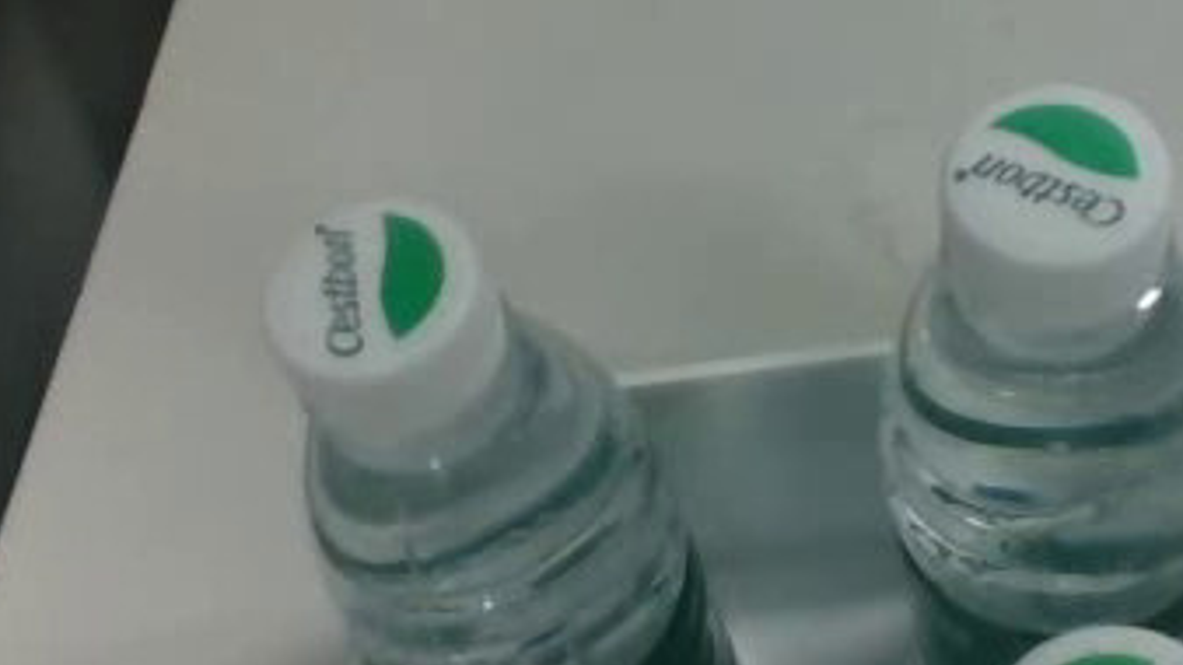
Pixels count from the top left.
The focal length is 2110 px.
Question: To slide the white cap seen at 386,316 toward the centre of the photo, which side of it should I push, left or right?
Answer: left

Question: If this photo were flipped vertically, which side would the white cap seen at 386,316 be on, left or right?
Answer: left

